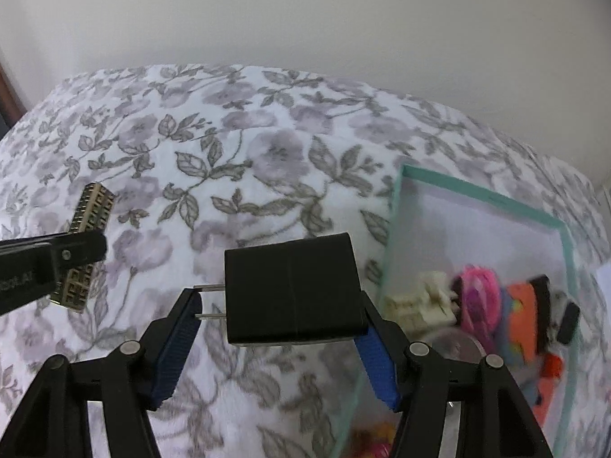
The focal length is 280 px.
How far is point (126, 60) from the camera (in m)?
0.490
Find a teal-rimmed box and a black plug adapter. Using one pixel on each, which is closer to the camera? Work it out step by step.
Teal-rimmed box: pixel (410, 172), depth ≈ 23.3 cm
Black plug adapter: pixel (294, 292), depth ≈ 9.7 cm
Depths: 9.7 < 23.3
Answer: black plug adapter
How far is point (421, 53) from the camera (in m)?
0.297
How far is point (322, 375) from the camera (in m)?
0.171
